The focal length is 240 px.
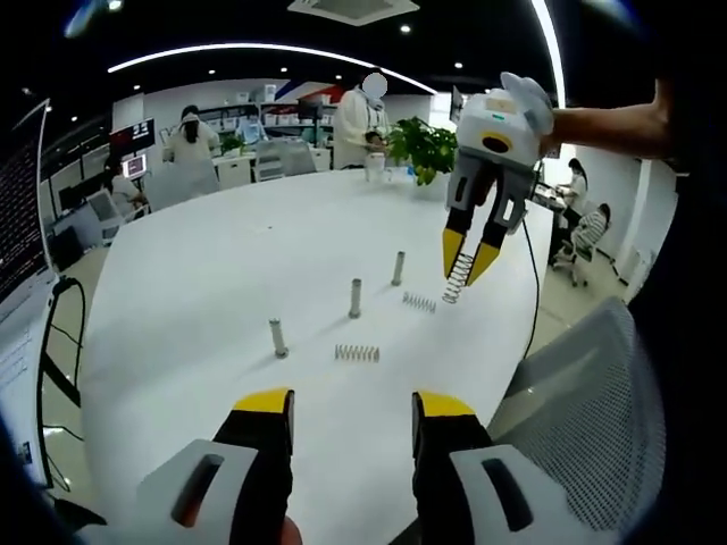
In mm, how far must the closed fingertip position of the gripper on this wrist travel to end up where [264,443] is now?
64

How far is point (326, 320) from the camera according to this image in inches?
12.65

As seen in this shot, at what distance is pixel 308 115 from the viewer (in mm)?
3399

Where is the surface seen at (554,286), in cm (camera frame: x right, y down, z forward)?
(219.8, 4.2, 201.7)

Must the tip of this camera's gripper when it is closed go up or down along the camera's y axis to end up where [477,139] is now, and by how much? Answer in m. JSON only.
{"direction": "up", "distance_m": 0.176}

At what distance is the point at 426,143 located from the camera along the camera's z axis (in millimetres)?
746

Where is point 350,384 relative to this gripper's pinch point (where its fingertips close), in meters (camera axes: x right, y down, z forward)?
(-0.011, 0.051, 0.128)

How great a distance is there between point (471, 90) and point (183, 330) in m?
6.745

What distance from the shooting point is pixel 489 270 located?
0.468 metres

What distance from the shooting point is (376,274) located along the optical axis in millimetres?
423

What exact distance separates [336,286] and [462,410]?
1.043ft

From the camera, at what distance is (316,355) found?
27.2 cm

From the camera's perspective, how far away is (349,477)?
160 mm

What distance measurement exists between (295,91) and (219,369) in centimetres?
650.6

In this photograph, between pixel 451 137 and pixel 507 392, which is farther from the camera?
pixel 451 137

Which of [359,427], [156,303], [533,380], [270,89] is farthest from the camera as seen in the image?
[270,89]

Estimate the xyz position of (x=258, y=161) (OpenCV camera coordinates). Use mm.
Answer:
(-1233, -1508, 2545)

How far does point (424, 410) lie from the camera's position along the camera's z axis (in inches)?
3.37

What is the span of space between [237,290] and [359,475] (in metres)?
0.321

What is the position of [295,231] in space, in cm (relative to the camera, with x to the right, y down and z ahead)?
(-14.8, -12.5, 55.7)

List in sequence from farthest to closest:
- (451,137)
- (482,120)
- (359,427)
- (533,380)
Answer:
(451,137)
(533,380)
(359,427)
(482,120)

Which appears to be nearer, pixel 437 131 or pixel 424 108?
pixel 437 131

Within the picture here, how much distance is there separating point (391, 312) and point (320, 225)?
0.343 metres

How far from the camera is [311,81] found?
4.401 m

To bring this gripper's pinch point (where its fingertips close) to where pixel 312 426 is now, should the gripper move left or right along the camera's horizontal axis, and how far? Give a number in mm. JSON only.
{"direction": "left", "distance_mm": 46}

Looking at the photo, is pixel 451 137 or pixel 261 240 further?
pixel 451 137

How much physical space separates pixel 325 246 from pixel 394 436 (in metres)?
0.388
